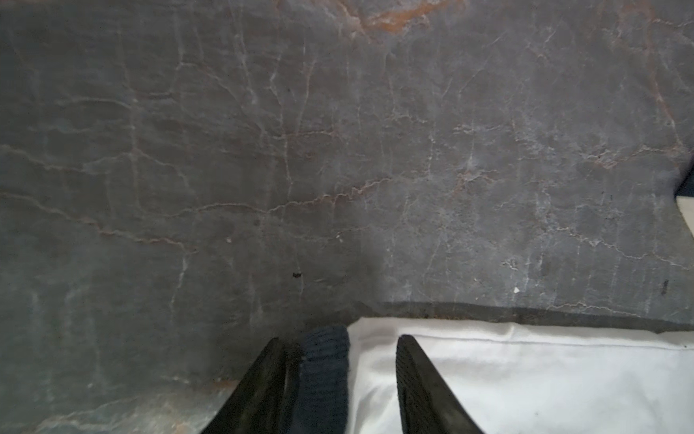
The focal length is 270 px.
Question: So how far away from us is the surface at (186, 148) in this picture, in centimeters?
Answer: about 8.3 centimeters

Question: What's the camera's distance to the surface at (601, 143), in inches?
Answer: about 5.4 inches

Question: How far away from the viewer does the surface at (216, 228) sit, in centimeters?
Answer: about 8.8 centimeters

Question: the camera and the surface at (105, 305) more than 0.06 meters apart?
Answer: yes

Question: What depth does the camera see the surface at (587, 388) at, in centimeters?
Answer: about 13.7 centimeters

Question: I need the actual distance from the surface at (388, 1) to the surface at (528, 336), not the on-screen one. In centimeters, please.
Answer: about 14.8 centimeters

